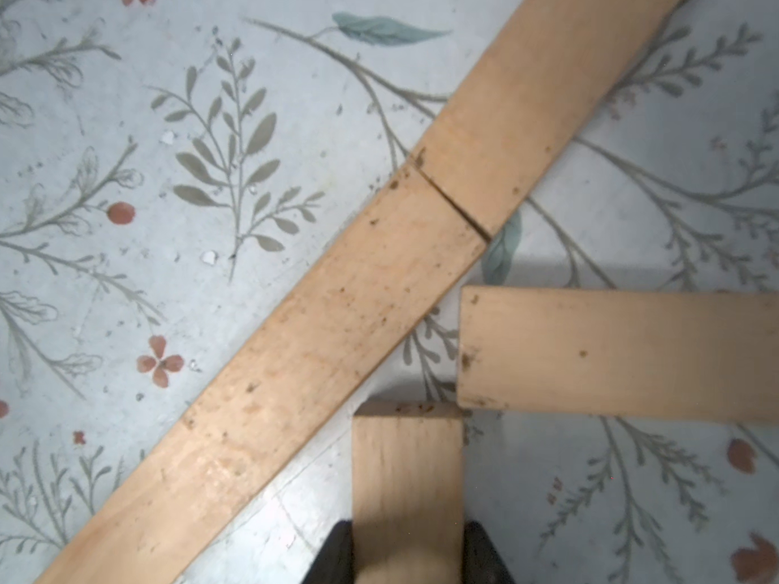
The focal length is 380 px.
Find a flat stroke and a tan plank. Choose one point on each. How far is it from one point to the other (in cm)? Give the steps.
Flat stroke: pixel (649, 359), depth: about 7.9 cm
Tan plank: pixel (405, 465), depth: about 8.3 cm
Offset across the image: about 5.5 cm
Depth offset = 8.3 - 7.9 = 0.4 cm
Straight-line distance = sqrt(offset across the image^2 + depth offset^2) = sqrt(5.5^2 + 0.4^2) = 5.5 cm
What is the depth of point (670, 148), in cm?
9.0
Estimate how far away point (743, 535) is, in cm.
9.1
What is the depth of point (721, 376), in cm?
7.8
